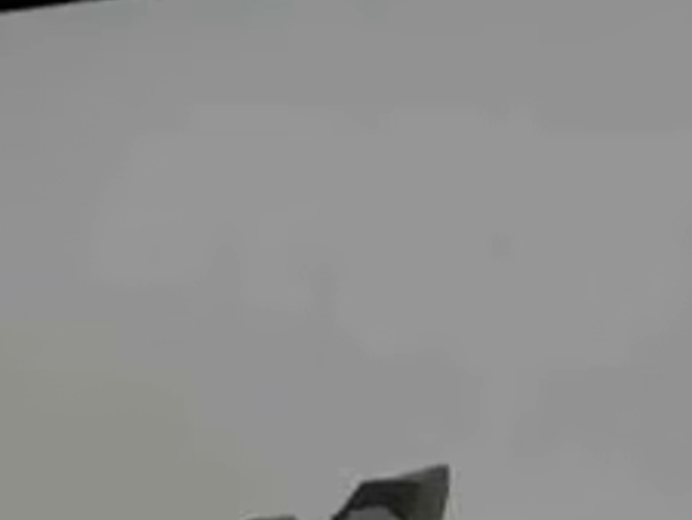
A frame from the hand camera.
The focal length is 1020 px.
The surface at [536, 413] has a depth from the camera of 36.1 centimetres.
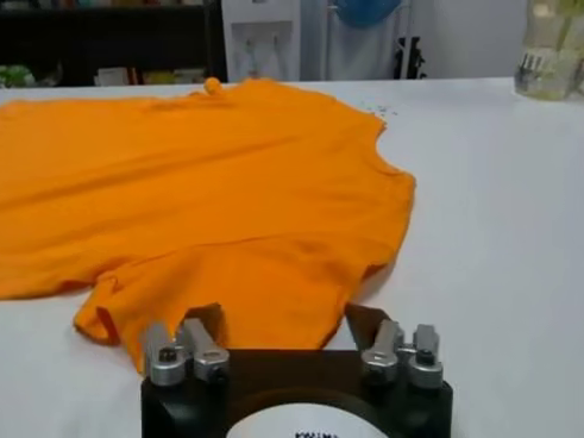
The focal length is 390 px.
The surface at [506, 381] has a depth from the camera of 20.0 centimetres.
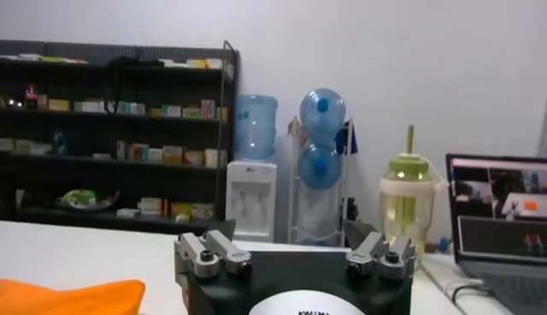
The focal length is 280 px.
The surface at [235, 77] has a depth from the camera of 203.3 centimetres.
